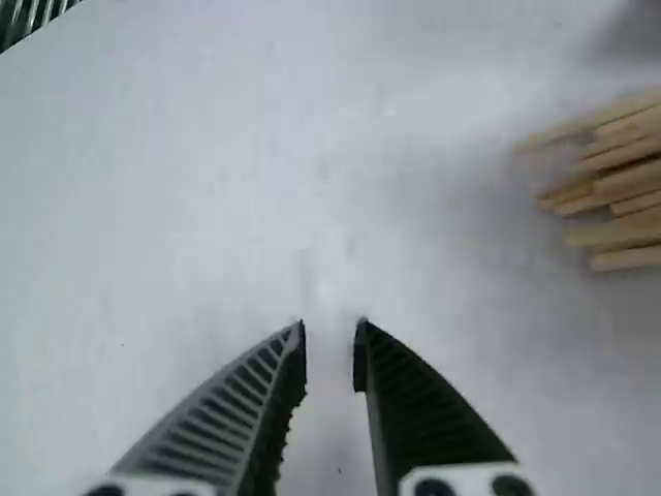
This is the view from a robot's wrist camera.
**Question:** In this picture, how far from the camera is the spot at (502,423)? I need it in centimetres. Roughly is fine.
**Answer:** Approximately 14 cm

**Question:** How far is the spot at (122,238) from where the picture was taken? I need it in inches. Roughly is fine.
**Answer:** Approximately 9 in

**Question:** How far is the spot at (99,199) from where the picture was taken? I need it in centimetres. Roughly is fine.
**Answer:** Approximately 26 cm

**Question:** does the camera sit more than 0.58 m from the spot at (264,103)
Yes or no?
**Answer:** No

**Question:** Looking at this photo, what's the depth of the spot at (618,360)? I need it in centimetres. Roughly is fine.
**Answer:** Approximately 13 cm

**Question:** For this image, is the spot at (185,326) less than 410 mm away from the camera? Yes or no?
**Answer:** Yes

